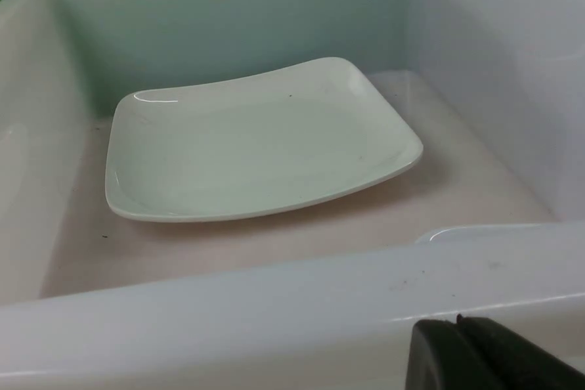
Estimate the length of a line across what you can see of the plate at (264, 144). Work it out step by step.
Real size ≈ 23.7 cm
Opposite edges: (106, 170), (400, 117)
Size in the image = √((400 − 106)² + (170 − 117)²) = 299 px
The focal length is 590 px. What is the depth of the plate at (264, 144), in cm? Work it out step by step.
Distance = focal length × real size / size in the image = 590 × 23.7 / 299 = 46.8 cm
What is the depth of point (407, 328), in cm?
14.1
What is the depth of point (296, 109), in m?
0.548
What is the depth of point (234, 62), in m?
0.600
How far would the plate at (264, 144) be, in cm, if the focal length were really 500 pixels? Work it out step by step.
Distance = focal length × real size / size in the image = 500 × 23.7 / 299 = 39.6 cm
